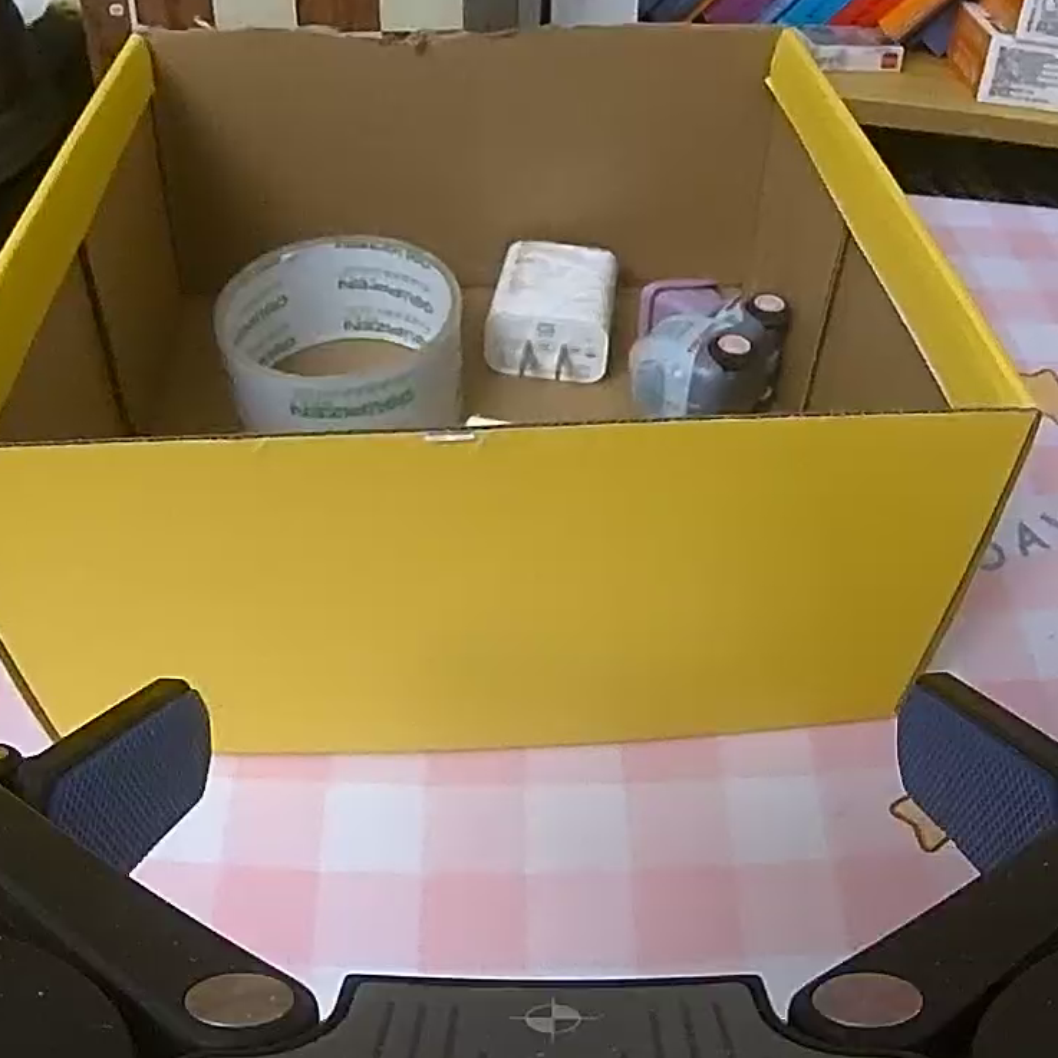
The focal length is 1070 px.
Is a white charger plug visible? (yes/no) Yes.
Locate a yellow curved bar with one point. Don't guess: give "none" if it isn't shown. none
